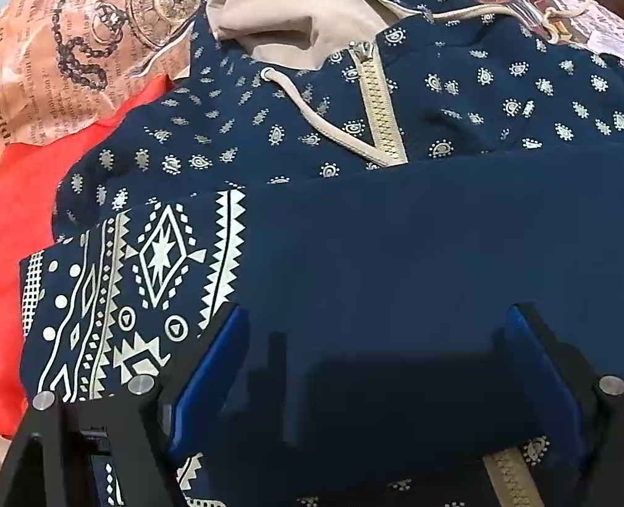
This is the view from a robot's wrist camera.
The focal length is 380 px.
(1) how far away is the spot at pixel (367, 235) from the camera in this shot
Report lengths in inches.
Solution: around 6.6 in
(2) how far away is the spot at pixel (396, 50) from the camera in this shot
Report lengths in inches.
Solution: around 6.7 in
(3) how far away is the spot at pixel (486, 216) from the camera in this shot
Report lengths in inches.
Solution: around 6.3 in
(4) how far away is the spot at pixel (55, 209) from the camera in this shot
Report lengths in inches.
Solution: around 8.3 in
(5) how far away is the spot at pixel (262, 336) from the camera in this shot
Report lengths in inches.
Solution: around 6.1 in
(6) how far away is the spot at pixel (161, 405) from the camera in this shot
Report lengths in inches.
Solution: around 3.0 in
